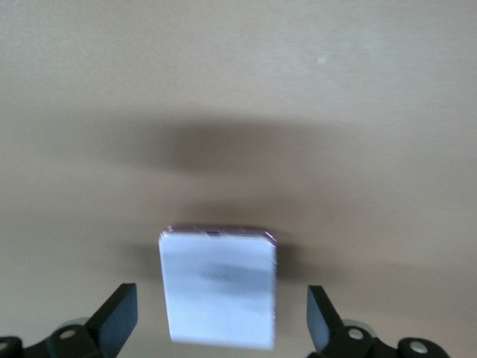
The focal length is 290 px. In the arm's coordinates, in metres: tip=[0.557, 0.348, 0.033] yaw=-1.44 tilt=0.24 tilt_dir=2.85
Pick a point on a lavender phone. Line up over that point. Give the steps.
Lavender phone: at (218, 287)
Spot straight below the gripper: (227, 273)
Offset right in the image ≈ -0.007 m
Offset up in the image ≈ -0.011 m
Image right, in the arm's axes = (cos(yaw), sin(yaw)) = (cos(-1.44), sin(-1.44)) = (0.130, -0.991)
Image up, in the arm's axes = (-sin(yaw), cos(yaw)) = (0.991, 0.130)
Move = offset right · image right + offset up · image up = -0.007 · (0.130, -0.991) + (-0.011) · (0.991, 0.130) = (-0.012, 0.006) m
Goal = tip + move = (0.557, 0.348) + (-0.012, 0.006) = (0.545, 0.354) m
Length of the move = √((-0.012)² + 0.006²) = 0.013 m
Lined up to begin with (within 0.02 m)? 0.013 < 0.02, so yes
